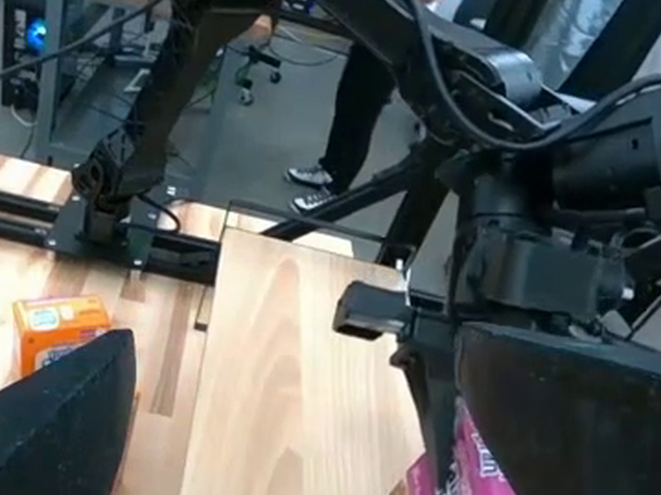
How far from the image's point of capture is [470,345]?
0.105m

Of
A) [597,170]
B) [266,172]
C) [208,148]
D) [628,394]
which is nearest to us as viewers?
[628,394]

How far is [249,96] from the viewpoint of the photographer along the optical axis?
3526 mm

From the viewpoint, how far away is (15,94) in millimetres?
2518

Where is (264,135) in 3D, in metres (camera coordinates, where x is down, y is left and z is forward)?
(-0.595, 0.360, 3.153)

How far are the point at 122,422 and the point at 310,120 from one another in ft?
11.609

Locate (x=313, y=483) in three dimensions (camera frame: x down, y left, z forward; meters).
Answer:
(0.163, 0.013, 0.415)

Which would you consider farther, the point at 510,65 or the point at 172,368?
the point at 172,368

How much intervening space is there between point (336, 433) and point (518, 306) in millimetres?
193

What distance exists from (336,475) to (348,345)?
0.450 feet

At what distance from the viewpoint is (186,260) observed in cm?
75.3

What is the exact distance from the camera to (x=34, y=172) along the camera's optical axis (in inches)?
32.29

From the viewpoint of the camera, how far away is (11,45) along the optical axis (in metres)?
2.410

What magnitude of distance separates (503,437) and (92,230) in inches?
27.12

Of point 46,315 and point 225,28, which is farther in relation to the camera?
point 225,28

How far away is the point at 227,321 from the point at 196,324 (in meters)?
0.201

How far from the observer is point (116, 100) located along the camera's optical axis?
2.496 meters

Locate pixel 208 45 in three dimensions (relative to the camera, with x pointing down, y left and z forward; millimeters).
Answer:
(-185, 112, 535)

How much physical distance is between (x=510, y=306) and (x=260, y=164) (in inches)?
102.26

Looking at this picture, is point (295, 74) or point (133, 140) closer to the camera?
point (133, 140)

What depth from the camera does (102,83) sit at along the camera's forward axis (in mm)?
2563

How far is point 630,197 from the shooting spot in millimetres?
339

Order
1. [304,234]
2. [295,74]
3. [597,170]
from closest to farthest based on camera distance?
[597,170]
[304,234]
[295,74]
